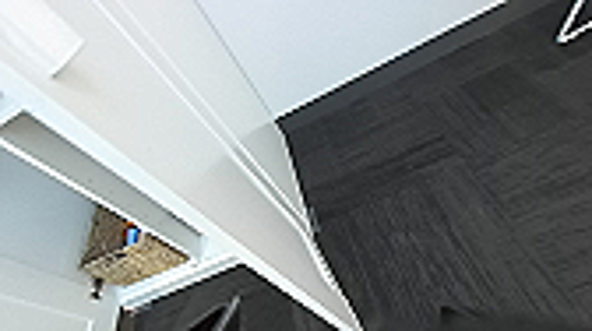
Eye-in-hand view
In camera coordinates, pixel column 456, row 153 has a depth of 1.03 m.
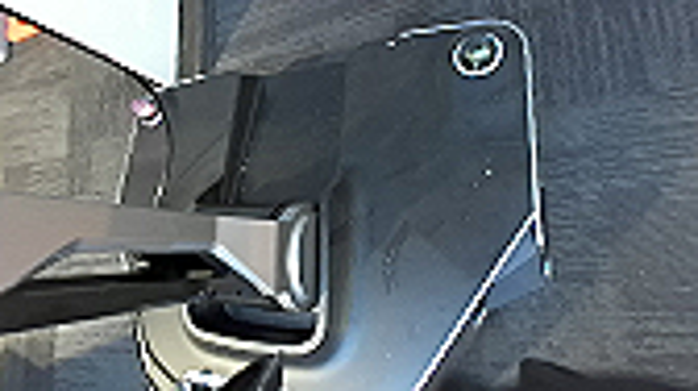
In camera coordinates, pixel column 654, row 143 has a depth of 0.59 m.
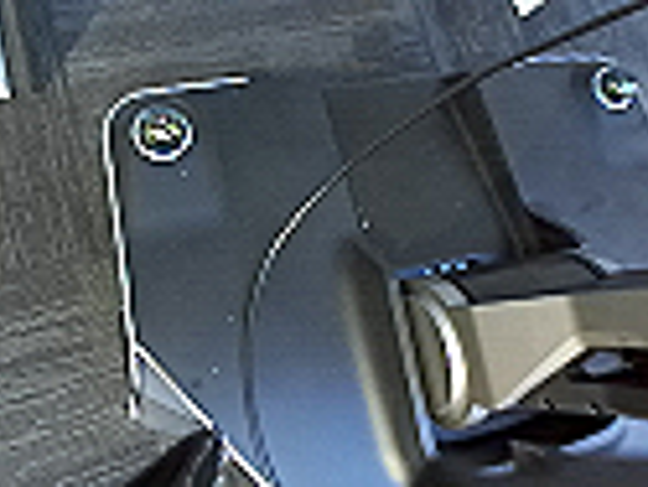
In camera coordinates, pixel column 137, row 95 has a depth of 0.44 m.
